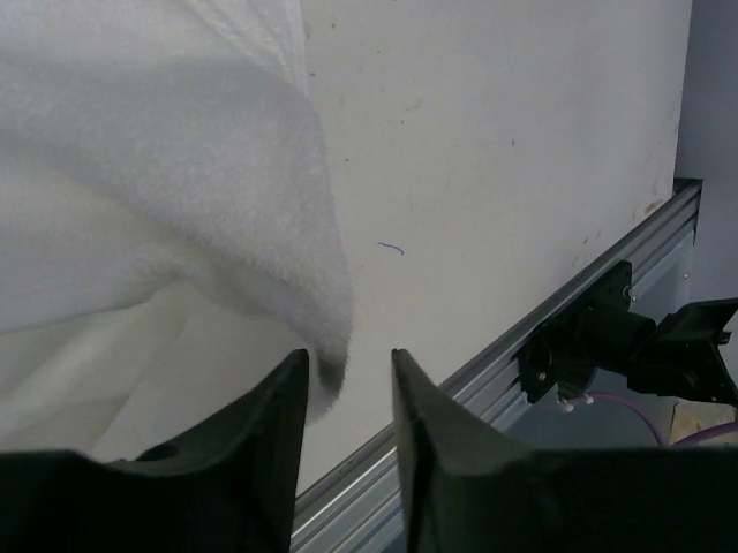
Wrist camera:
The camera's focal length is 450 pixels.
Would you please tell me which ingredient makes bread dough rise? Yeast, usually.
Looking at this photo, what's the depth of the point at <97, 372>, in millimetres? 205
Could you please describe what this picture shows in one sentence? A black two-fingered gripper is held over a pale tabletop with a fluffy white towel on it, beside a metal rail with a black device mounted on it.
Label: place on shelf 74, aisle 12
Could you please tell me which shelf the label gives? The label gives shelf 74.
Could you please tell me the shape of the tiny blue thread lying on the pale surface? It is a short, wavy, curved line.
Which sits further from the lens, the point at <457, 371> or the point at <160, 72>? point at <457, 371>
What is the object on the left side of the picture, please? It is a soft white towel.
